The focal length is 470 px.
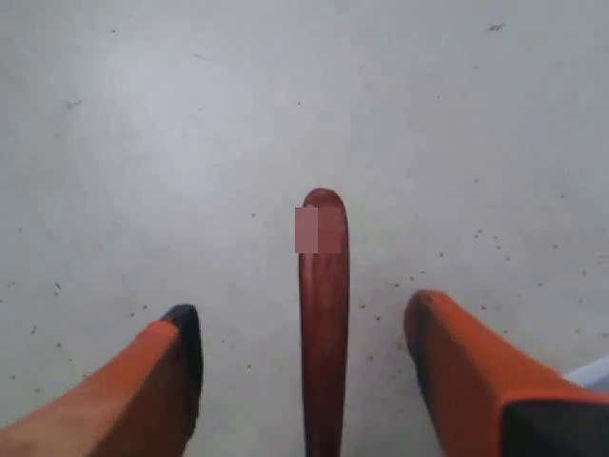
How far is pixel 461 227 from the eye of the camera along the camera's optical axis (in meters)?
0.191

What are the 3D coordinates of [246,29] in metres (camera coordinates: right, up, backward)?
(-0.027, 0.085, -0.222)

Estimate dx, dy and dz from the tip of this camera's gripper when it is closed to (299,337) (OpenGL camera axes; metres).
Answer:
(-0.003, -0.018, -0.068)

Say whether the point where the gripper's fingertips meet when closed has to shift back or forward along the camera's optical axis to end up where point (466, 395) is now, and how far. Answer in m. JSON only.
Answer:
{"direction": "back", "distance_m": 0.042}

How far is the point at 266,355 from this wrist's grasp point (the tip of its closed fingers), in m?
0.074

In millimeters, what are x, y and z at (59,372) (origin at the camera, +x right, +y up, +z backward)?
(-100, -68, -195)

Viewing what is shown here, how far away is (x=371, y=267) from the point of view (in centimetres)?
19.2

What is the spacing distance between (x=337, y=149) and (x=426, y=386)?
13.1cm

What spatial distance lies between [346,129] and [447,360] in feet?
0.438

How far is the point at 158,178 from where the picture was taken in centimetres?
21.0

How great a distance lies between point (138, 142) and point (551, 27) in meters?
0.190

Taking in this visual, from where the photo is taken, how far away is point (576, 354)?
0.176 m

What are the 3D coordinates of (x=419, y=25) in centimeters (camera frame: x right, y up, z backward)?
(5.2, 8.3, -21.3)

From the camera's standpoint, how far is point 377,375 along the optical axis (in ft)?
0.596

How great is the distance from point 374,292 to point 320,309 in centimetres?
8.3

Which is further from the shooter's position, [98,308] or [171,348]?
[98,308]

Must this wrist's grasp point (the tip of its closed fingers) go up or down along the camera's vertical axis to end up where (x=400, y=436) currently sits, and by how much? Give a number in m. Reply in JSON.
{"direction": "down", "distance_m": 0.051}

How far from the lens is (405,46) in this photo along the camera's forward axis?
8.34 inches

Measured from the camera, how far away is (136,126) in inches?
8.55

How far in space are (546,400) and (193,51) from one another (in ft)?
0.666

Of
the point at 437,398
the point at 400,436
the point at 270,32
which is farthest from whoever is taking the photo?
the point at 270,32

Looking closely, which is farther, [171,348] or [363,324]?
[363,324]

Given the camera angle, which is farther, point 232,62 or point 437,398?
point 232,62

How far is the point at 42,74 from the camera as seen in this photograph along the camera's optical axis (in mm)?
228

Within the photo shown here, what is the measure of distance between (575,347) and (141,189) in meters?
0.187

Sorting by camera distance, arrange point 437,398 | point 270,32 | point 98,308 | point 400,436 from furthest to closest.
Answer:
point 270,32
point 98,308
point 400,436
point 437,398

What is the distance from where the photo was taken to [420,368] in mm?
91
